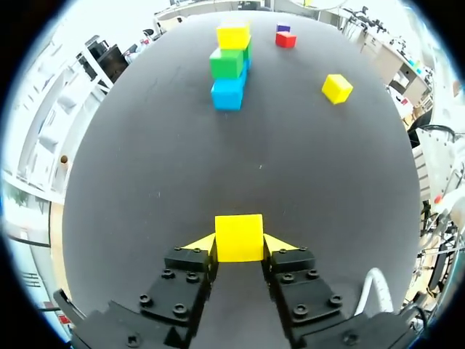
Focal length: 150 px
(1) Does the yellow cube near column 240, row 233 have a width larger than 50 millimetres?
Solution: no
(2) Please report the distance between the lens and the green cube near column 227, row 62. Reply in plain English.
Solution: 123 millimetres.
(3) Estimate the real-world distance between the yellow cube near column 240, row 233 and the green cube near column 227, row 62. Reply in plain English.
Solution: Just about 158 millimetres.
